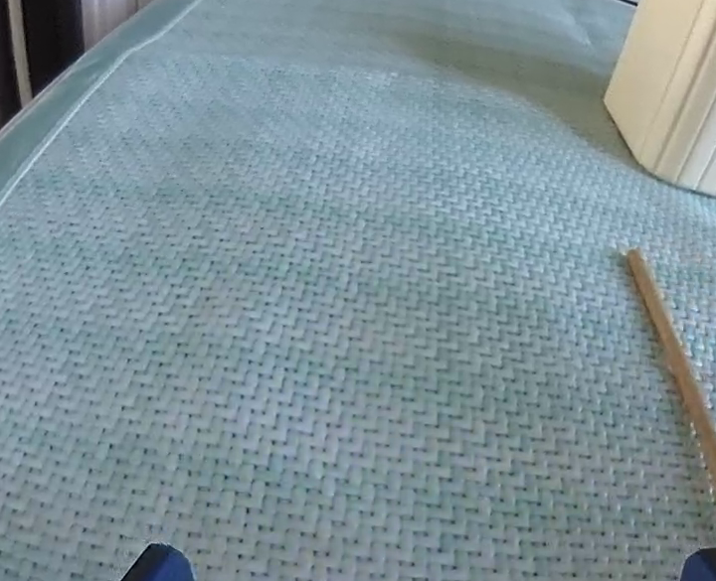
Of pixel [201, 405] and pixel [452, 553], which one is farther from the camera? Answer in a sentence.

Of the pair pixel [452, 553] and pixel [201, 405], the one farther out is pixel [201, 405].

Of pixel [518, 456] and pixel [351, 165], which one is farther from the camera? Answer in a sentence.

Of the pair pixel [351, 165] and pixel [518, 456], the one farther out is pixel [351, 165].

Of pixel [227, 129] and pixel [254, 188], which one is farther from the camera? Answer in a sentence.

Of the pair pixel [254, 188] and pixel [227, 129], the one farther out is pixel [227, 129].

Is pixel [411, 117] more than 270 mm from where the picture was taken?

Yes.

